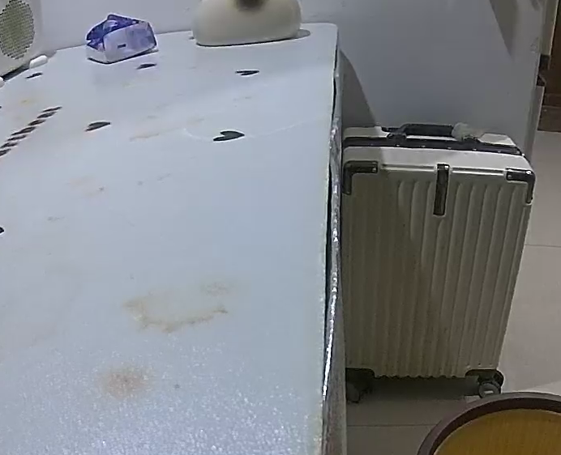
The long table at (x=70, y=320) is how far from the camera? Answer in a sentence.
That's 0.309 metres.
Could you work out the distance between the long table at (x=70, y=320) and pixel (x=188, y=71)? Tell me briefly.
Close to 0.575 metres.
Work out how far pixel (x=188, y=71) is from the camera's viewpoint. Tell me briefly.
0.819 metres.
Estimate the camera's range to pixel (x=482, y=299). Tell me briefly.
Looks like 1.122 metres.
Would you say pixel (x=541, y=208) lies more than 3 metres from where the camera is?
no
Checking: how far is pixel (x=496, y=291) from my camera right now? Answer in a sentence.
It's about 1.111 metres away.
